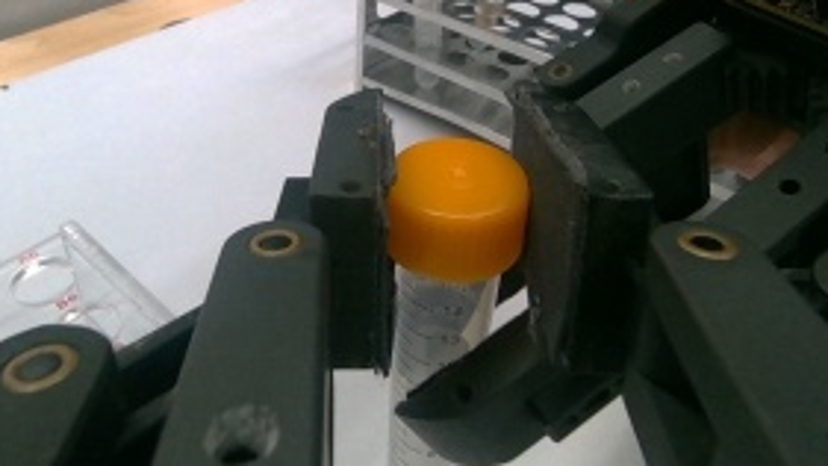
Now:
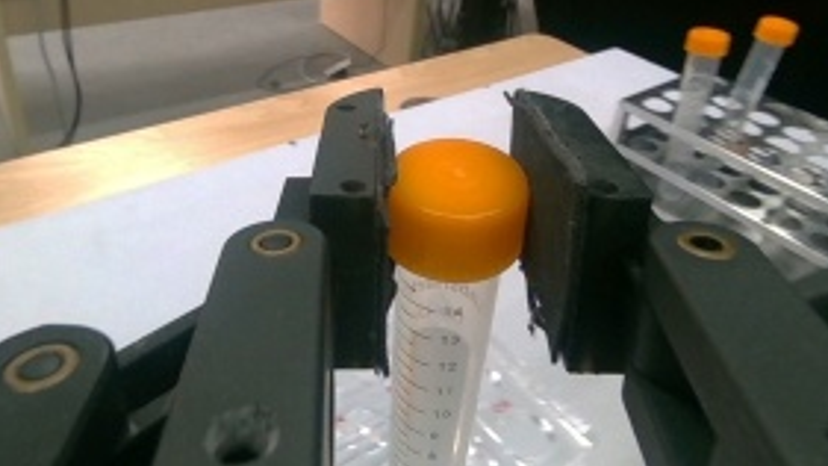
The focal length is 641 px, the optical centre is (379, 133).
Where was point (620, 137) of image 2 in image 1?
[370, 28]
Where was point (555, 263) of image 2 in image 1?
on the gripper
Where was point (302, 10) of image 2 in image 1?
out of view
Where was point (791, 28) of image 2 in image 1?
out of view
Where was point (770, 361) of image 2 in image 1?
on the gripper
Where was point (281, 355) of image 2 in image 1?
on the gripper
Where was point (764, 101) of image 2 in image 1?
out of view
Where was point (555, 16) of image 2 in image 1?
out of view
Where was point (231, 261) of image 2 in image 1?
on the gripper
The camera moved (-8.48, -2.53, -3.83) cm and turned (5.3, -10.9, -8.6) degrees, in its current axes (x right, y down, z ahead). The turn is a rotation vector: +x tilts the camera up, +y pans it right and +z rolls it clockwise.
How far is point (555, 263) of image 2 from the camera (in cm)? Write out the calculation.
Same point in image 1: it moves with the camera, so can't triangulate
Depth by eye ≈ 8.5 cm
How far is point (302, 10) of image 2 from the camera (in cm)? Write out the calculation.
Same point in image 1: out of view, so can't triangulate
Depth by eye ≈ 261.4 cm
